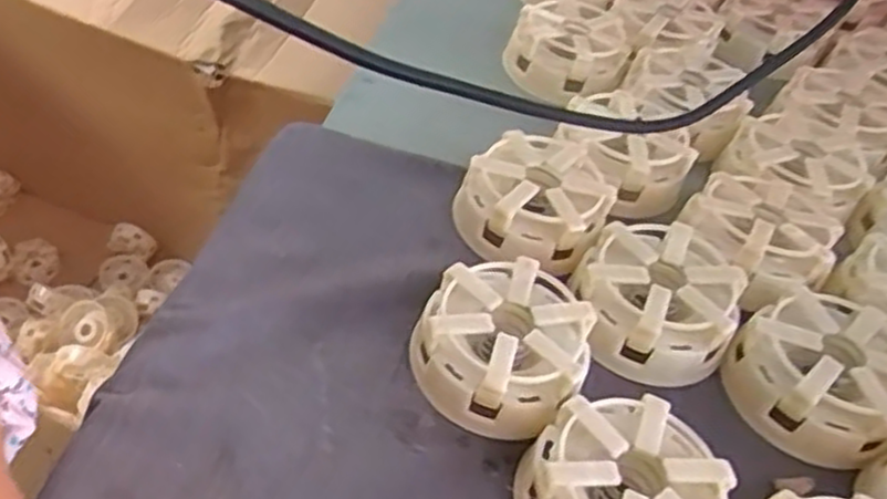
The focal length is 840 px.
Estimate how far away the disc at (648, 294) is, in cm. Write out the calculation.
Endpoints: (568, 284), (747, 284)
Actual size: about 7.4 cm
Apparent size = 747 - 568 = 179 px
Distance = focal length * actual size / apparent size = 840 * 7.4 / 179 = 34.7 cm
